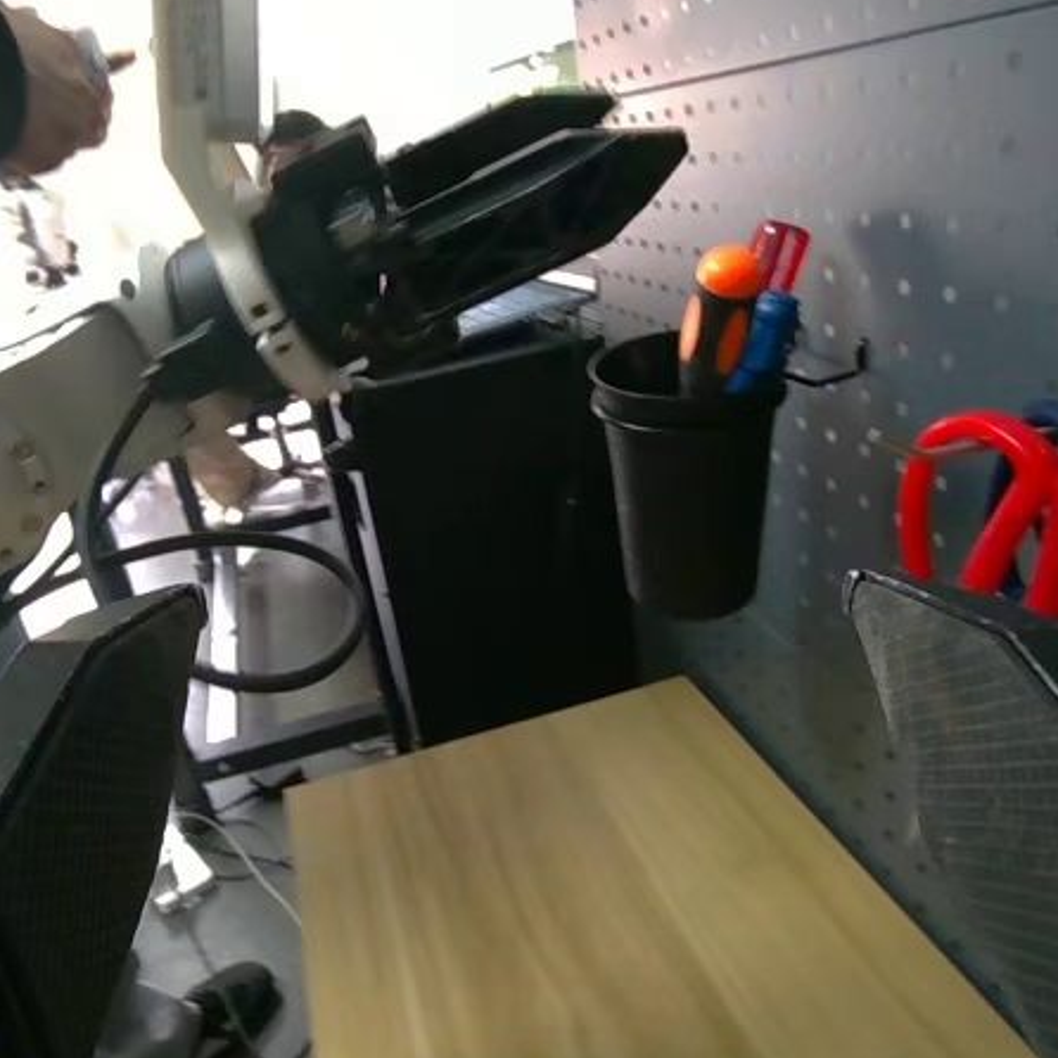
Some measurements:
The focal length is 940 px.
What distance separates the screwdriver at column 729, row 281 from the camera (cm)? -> ~35.0cm
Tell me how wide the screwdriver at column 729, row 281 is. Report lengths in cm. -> ~2.5cm
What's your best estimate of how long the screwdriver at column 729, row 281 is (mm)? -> ~60mm
